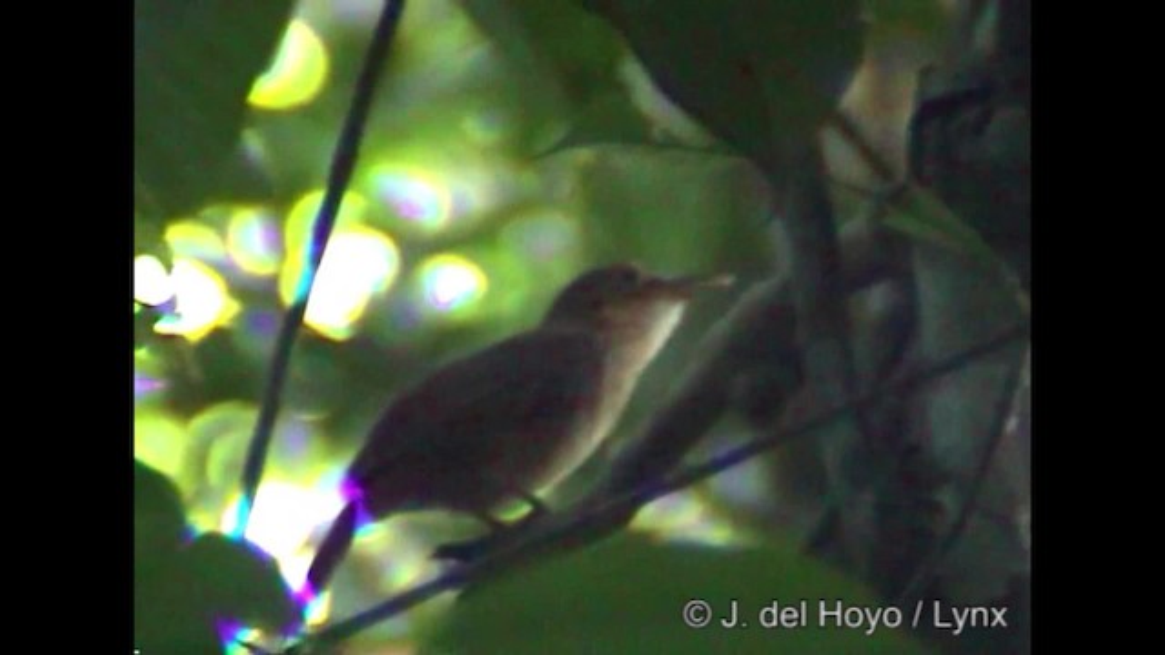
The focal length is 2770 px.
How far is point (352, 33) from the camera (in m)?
0.79
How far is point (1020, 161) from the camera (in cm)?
77.2
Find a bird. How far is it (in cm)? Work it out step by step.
Location: (514, 408)
Edge pixels: (303, 590), (729, 277)
Size in pixels = sqrt((729 - 303)^2 + (590 - 277)^2) = 529 px
Real size: about 15.0 cm
Depth = focal length * real size / size in pixels = 2770 * 15.0 / 529 = 78.5 cm
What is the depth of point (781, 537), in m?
0.76
